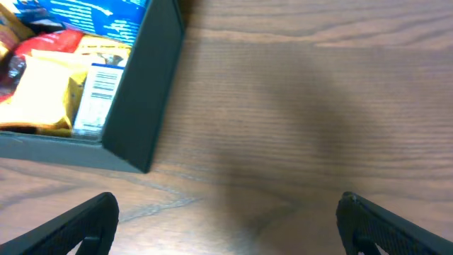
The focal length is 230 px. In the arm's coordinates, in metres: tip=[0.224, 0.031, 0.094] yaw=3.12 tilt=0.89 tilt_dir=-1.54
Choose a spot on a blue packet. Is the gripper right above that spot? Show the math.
Blue packet: at (109, 18)
Going straight down, the gripper lands at: (233, 226)
Gap right in the image ≈ -0.111 m
Gap up in the image ≈ 0.173 m
Image right, in the arm's axes = (cos(yaw), sin(yaw)) = (cos(3.12), sin(3.12)) = (-1.000, 0.022)
Image up, in the arm's axes = (-sin(yaw), cos(yaw)) = (-0.022, -1.000)
Move = gap right × image right + gap up × image up = -0.111 × (-1.000, 0.022) + 0.173 × (-0.022, -1.000) = (0.107, -0.175) m
New position = tip + move = (0.224, 0.031) + (0.107, -0.175) = (0.331, -0.144) m
Distance to move = √(0.107² + (-0.175)²) = 0.205 m
Lined up (within 0.02 m)? 0.205 ≥ 0.02, so no
